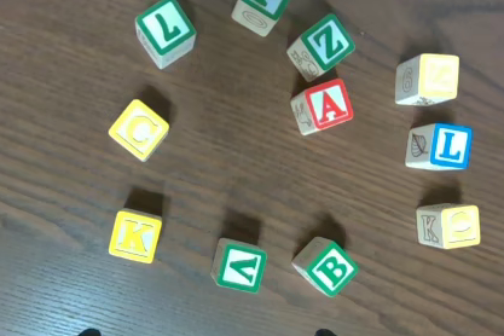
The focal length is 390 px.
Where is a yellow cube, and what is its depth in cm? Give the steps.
Position in the image: (140, 127)
Edge pixels: (125, 148), (154, 111)
Size in the image = sqrt((154 - 125)^2 + (148 - 111)^2) = 47 px
Real size ≈ 3.1 cm
Depth = focal length * real size / size in the image = 390 * 3.1 / 47 = 25.7 cm
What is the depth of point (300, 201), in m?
0.305
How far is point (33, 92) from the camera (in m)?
0.278
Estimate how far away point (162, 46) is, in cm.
25.6
